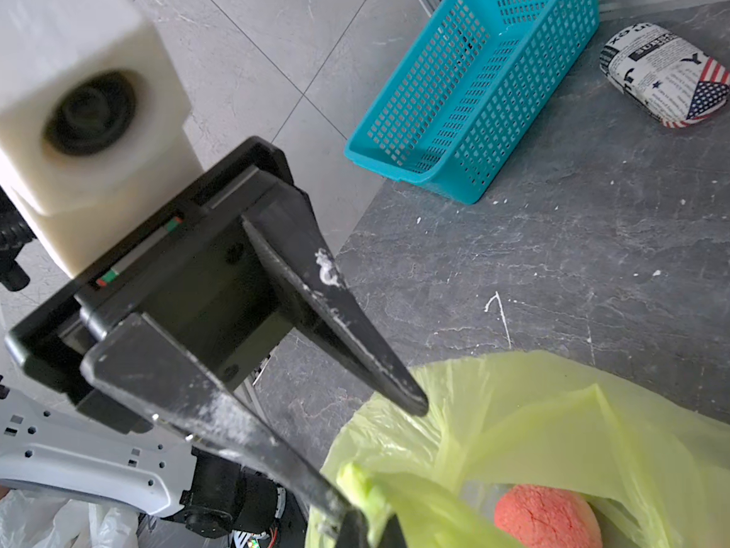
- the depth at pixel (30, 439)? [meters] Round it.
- Its depth is about 0.37 meters.
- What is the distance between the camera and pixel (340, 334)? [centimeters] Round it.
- Roughly 13 centimeters from the viewpoint.
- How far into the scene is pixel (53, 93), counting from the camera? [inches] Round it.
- It's roughly 3 inches from the lens.
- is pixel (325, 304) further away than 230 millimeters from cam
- No
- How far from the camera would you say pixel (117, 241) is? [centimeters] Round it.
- That's 14 centimeters.
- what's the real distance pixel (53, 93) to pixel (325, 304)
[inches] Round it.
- roughly 3 inches
